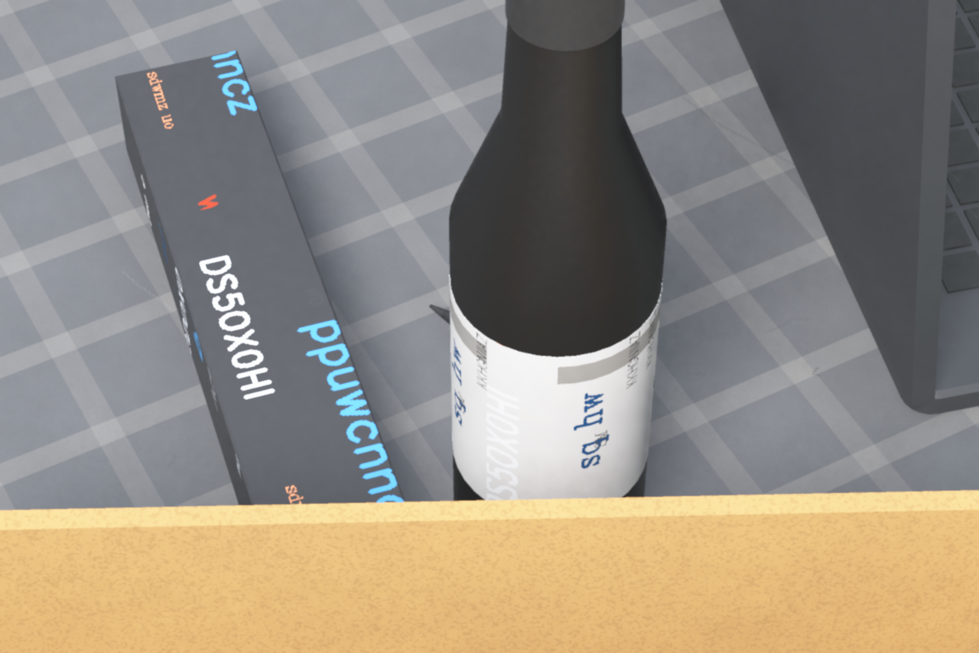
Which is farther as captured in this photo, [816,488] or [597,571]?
[816,488]

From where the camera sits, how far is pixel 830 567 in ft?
2.055

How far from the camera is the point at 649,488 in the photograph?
763mm

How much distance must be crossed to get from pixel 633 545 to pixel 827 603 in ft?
0.199

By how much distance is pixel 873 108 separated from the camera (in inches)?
28.53

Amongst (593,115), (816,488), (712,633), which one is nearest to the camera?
(593,115)

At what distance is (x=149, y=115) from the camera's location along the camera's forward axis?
2.698ft

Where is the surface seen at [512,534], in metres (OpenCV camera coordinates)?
(0.006, 0.054, 0.611)

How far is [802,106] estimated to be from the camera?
82.0 centimetres

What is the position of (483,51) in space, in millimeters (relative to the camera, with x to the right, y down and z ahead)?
(-2, -104, 900)

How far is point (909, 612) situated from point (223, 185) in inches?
11.26

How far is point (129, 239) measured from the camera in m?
0.835

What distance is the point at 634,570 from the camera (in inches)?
24.61

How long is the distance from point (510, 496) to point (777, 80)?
0.740ft

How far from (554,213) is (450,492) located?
0.168 metres

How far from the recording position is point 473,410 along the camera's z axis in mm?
684

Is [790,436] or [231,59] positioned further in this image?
[231,59]

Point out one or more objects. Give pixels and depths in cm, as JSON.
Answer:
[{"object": "box", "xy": [250, 290], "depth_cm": 76.8}]
